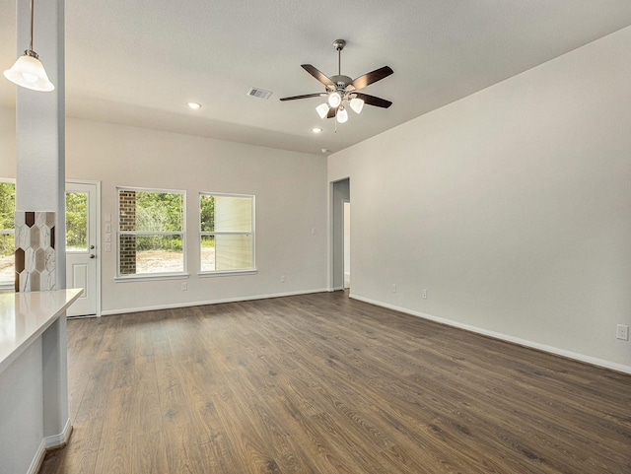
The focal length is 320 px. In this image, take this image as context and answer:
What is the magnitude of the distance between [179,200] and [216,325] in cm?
234

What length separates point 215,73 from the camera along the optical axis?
3334 millimetres

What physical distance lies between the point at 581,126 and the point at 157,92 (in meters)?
4.48

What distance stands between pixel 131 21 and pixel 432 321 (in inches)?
181

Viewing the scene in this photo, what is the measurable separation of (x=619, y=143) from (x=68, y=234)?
6518 millimetres

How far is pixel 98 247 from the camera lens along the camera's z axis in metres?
4.69

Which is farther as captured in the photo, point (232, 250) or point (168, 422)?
point (232, 250)

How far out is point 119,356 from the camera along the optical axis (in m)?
3.16

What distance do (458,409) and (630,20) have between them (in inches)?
131

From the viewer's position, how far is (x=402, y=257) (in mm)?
4902

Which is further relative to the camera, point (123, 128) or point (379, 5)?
point (123, 128)

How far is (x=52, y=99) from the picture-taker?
6.09ft

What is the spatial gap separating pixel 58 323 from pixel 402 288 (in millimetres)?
4205

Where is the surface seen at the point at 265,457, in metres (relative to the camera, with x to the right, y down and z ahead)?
(-0.27, 1.20, 1.71)

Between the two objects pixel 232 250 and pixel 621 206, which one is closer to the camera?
pixel 621 206

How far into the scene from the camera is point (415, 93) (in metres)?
3.80

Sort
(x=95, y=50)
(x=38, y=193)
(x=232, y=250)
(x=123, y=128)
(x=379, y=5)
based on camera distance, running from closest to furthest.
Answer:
(x=38, y=193) → (x=379, y=5) → (x=95, y=50) → (x=123, y=128) → (x=232, y=250)

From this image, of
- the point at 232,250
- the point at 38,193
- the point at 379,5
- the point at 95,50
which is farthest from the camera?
the point at 232,250

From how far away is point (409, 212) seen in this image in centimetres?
477

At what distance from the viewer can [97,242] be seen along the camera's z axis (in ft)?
15.4

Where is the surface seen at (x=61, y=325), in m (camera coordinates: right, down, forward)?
(-1.47, 0.51, 1.83)

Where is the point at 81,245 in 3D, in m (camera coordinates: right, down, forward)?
(-3.45, 0.13, 4.64)

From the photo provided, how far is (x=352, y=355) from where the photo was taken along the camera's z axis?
3.15m
